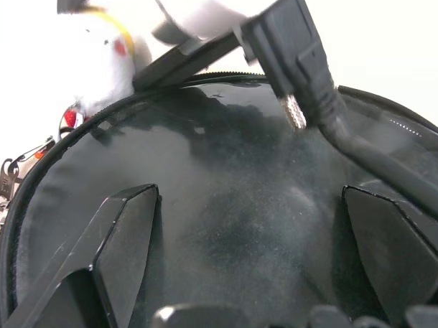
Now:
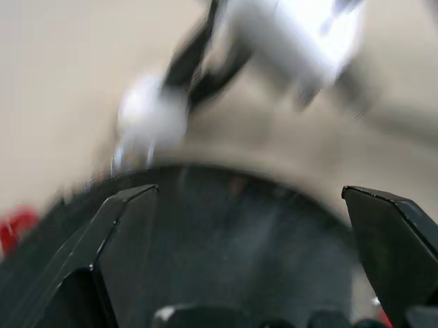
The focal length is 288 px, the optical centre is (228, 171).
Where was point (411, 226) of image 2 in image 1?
on the gripper
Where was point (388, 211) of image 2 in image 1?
on the gripper
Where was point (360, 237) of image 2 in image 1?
on the gripper
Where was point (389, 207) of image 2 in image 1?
on the gripper
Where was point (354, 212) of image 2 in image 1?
on the gripper
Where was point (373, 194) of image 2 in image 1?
on the gripper
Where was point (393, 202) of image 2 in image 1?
on the gripper
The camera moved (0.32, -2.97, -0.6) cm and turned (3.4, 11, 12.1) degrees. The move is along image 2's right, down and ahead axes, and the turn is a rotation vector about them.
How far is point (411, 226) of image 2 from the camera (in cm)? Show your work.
In image 1: it moves with the camera, so can't triangulate
Depth: about 6.9 cm
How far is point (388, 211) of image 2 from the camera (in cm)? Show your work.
In image 1: it moves with the camera, so can't triangulate
Depth: about 7.8 cm
